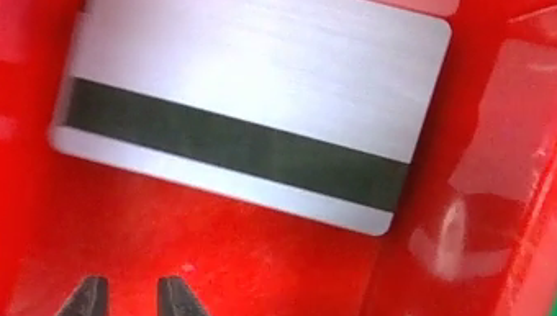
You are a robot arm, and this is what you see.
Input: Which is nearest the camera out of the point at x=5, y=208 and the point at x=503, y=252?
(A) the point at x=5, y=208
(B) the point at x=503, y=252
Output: B
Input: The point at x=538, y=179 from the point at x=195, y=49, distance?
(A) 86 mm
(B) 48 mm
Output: A
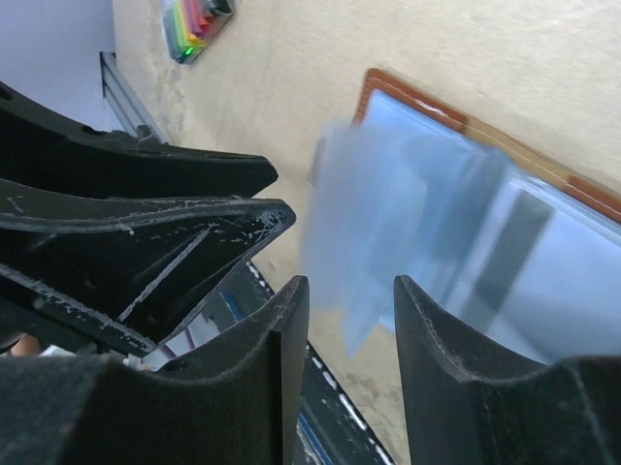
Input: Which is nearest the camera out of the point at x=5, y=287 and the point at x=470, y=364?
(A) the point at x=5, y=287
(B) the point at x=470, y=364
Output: B
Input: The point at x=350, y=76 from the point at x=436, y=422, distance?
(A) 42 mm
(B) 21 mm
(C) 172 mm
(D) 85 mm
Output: C
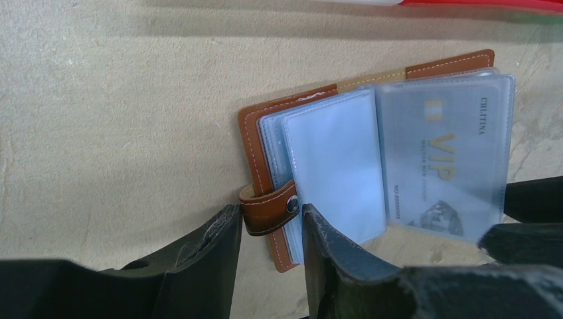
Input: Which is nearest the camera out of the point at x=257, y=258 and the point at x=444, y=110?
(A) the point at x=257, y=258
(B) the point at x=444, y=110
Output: B
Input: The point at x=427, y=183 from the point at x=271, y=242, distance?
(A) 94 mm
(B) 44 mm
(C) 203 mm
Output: A
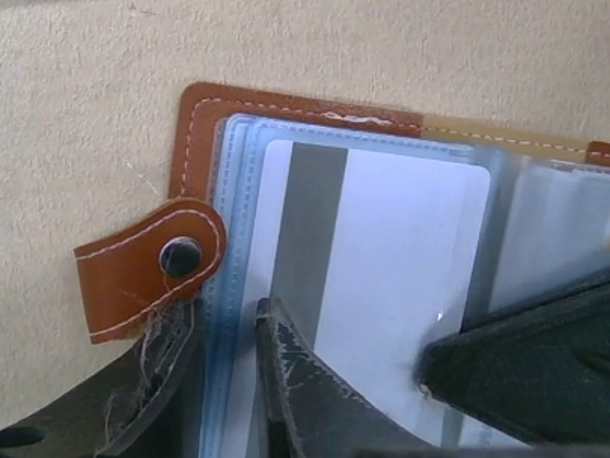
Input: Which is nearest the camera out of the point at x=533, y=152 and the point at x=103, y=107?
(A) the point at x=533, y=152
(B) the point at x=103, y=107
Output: B
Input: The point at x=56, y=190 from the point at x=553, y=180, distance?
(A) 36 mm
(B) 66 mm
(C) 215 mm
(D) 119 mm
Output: D
